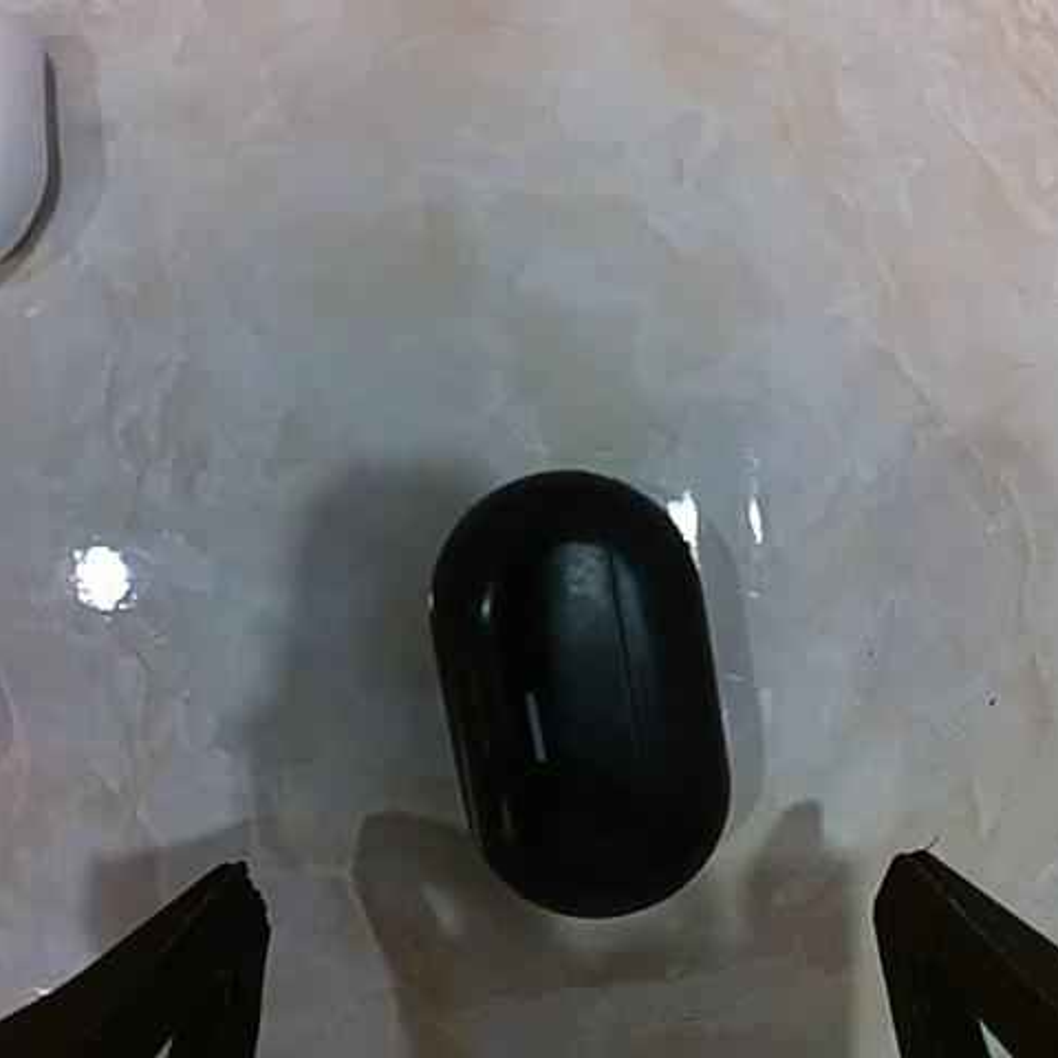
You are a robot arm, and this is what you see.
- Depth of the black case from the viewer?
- 3.8 inches
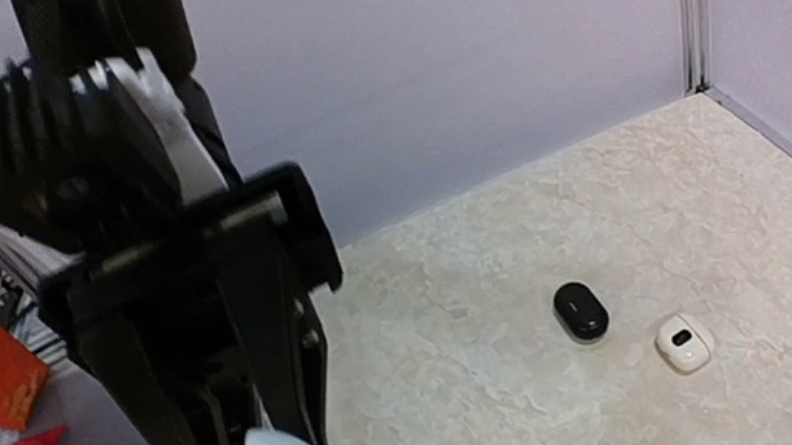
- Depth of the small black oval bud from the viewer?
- 18.7 inches
